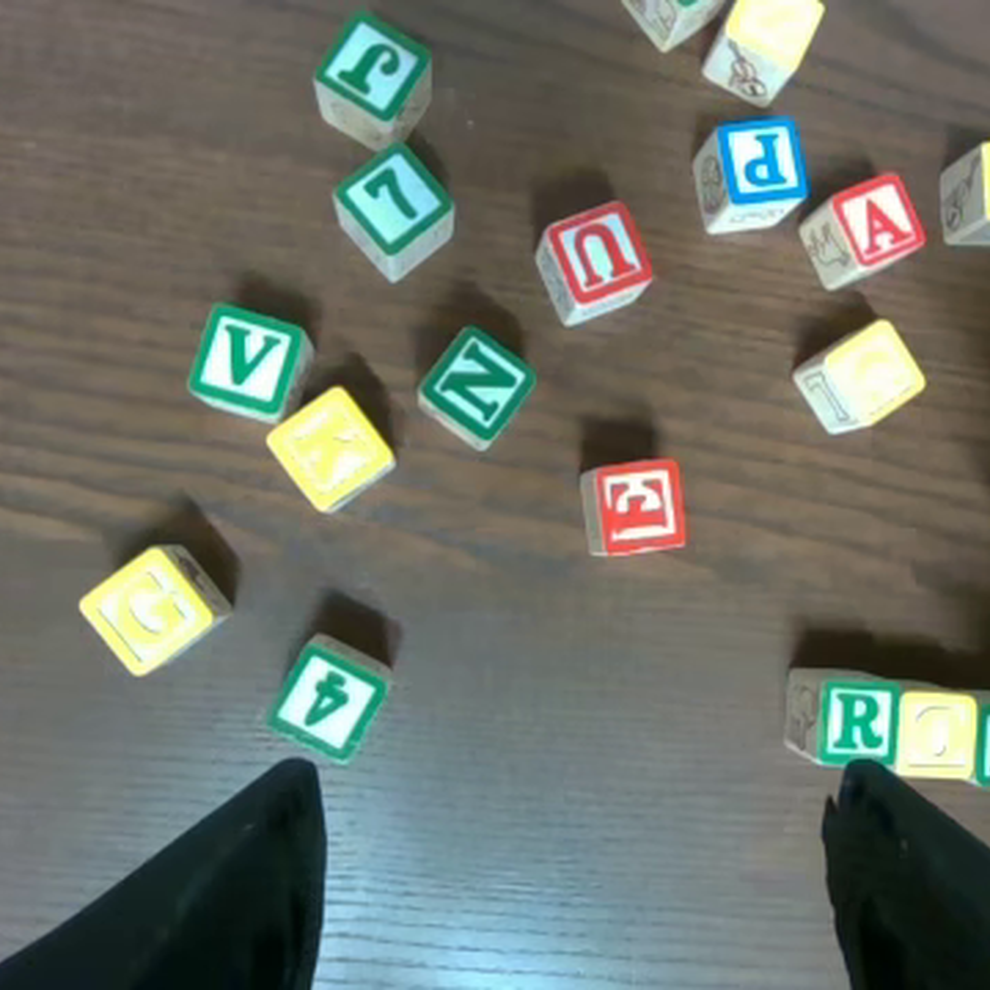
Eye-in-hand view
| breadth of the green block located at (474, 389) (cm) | 3 |
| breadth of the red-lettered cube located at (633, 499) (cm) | 3 |
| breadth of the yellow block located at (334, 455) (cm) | 3 |
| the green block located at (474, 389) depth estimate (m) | 0.30 |
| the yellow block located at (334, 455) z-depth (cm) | 29 |
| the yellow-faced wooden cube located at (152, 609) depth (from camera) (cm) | 28 |
